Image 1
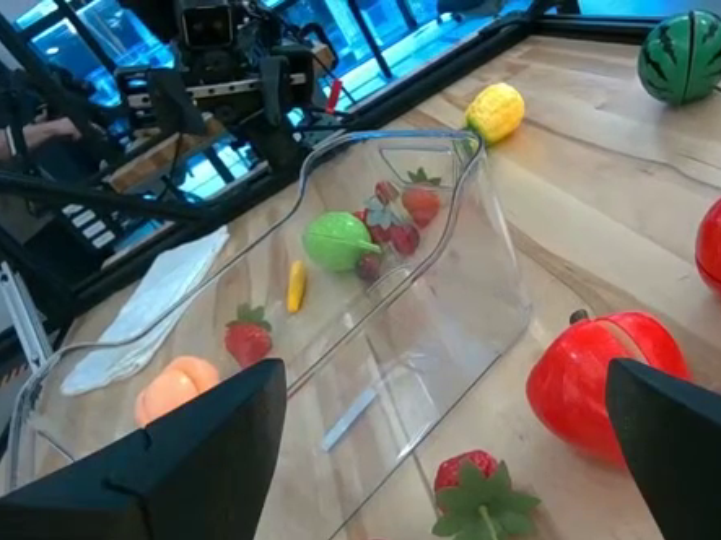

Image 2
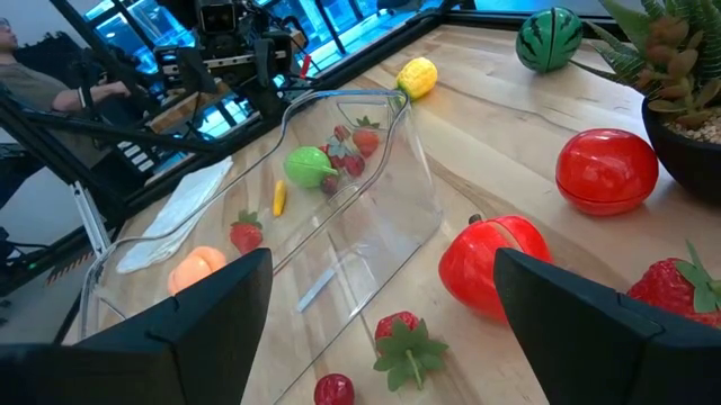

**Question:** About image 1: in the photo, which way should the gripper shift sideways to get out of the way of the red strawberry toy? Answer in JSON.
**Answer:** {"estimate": "right"}

